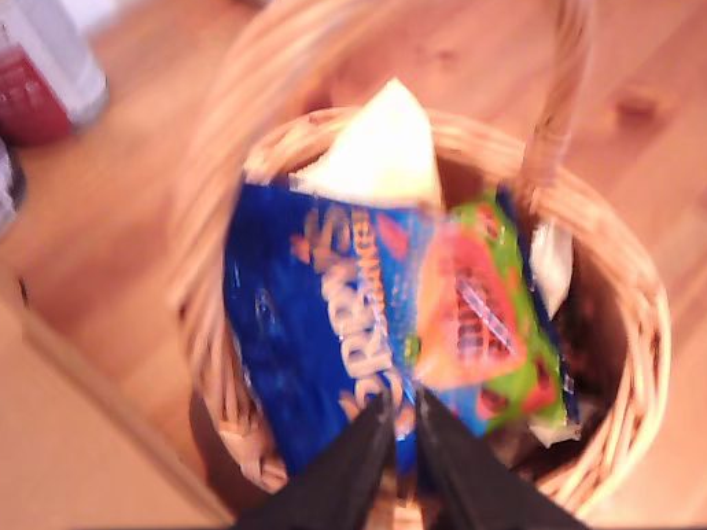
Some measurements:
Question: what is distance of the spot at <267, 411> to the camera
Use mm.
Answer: Approx. 219 millimeters.

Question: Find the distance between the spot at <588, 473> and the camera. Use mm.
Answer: Approx. 218 millimeters.

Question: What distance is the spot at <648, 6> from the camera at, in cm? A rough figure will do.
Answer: Approx. 48 centimeters.

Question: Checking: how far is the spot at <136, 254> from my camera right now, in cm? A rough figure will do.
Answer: Approx. 43 centimeters.

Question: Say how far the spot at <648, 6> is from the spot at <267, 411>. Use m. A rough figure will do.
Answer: Approx. 0.45 meters.

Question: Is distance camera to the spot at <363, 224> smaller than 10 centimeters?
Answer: No.

